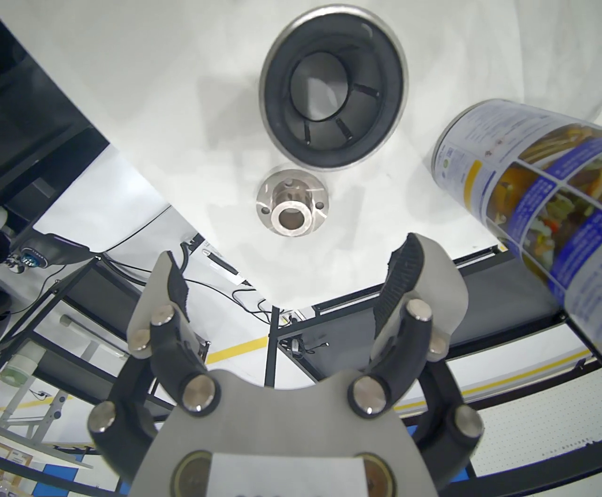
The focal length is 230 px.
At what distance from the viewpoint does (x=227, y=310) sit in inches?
46.53

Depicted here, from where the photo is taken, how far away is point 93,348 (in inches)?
51.96

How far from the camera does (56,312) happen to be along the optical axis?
1.194 metres

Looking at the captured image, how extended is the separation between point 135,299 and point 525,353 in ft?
8.395

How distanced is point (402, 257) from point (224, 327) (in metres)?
1.336

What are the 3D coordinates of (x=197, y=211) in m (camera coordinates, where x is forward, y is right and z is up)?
(0.186, -0.080, 0.025)

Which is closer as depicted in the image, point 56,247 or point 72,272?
point 56,247

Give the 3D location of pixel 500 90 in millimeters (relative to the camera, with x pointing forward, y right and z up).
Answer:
(122, 126, 92)

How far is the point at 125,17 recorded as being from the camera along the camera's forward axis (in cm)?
11.0

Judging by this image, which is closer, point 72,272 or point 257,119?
point 257,119

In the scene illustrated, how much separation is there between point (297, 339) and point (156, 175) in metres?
0.570

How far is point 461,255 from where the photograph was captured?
0.202m

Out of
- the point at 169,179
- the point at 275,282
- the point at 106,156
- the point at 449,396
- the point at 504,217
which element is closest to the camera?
the point at 449,396

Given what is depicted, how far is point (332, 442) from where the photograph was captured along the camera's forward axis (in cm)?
4.9

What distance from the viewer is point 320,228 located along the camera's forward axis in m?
0.191

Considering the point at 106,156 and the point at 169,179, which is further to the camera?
the point at 106,156

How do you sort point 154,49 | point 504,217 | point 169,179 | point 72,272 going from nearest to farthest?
point 504,217
point 154,49
point 169,179
point 72,272

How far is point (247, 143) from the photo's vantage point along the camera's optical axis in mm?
151

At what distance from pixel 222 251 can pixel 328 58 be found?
17.0 cm

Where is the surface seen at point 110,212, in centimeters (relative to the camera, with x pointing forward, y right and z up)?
(46.2, -38.8, 6.2)

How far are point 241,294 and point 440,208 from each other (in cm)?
104.1

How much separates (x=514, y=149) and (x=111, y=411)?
181 millimetres

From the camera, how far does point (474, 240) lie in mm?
190
